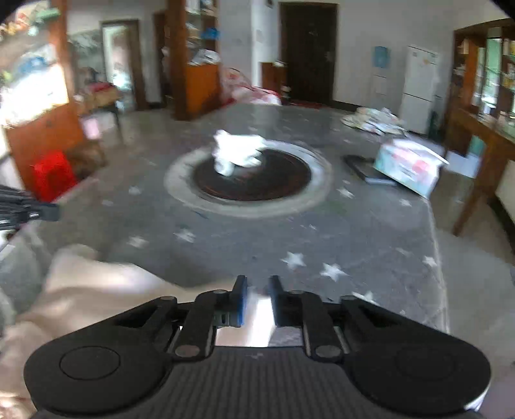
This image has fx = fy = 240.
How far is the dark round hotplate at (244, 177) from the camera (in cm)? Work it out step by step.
Actual size ~ 21.7 cm
Edges: (195, 185), (309, 168)
Apparent size = sqrt((309 - 195)**2 + (185 - 168)**2) = 115 px
Depth = focal length * actual size / apparent size = 240 * 21.7 / 115 = 45.3 cm
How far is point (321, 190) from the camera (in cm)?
38.8
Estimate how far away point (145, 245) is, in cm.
28.9
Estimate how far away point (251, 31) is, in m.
2.71
